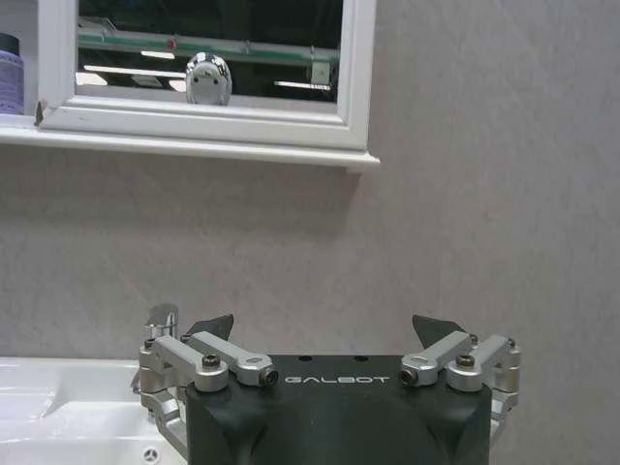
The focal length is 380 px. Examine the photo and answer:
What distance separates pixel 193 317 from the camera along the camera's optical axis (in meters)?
0.54

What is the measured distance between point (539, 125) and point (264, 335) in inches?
20.56

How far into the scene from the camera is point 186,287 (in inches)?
21.08

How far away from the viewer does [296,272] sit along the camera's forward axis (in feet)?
1.80

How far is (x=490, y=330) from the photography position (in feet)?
1.93

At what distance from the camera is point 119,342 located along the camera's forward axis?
21.10 inches

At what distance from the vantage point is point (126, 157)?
0.51m

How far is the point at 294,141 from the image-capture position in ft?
1.51

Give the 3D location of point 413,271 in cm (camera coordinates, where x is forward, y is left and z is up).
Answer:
(57.0, -16.3, -5.6)

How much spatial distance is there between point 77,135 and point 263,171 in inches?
8.96

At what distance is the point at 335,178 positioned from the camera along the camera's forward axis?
1.794ft

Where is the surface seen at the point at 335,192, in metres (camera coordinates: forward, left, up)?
(0.548, -0.044, 0.061)

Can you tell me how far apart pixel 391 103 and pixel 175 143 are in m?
0.31

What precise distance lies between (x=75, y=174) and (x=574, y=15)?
764mm

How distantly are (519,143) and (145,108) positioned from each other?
528 mm

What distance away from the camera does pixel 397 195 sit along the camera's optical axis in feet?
1.83

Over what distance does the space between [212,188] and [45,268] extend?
0.25 meters

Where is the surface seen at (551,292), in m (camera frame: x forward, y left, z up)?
(0.594, -0.391, -0.091)
